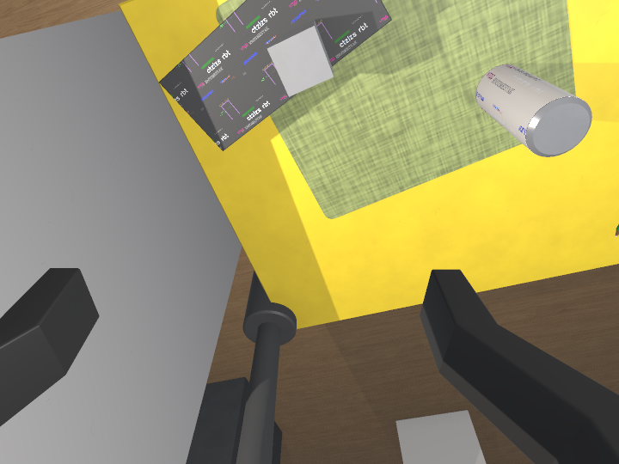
distance camera the box at 244,68
[centimetres] No need to be exact.
38 centimetres.
Relative to the camera, is pixel 251,259 farther off than the can at 534,110?
Yes.
Distance of the cube at 301,58 from the lens? [centimetres] No need to be exact.
33 centimetres.
Which has the lower depth value, pixel 598,318 or pixel 316,100?
Pixel 316,100.
In this picture, how far from the camera is pixel 343,271? [centimetres] No need to be exact.
60 centimetres.
Depth of pixel 586,9 from the viewer? [centimetres] No need to be exact.
39 centimetres.
